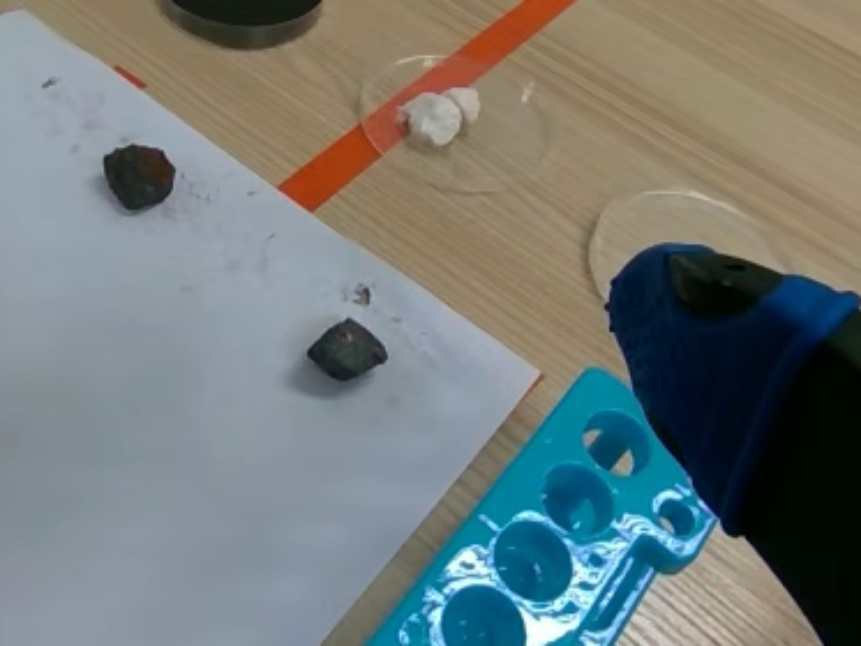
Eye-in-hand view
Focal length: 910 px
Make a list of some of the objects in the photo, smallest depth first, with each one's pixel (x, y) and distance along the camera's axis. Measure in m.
- dark rock: [347, 351], 0.321 m
- dark rock: [139, 176], 0.362 m
- white rock: [430, 118], 0.411 m
- white rock: [467, 100], 0.423 m

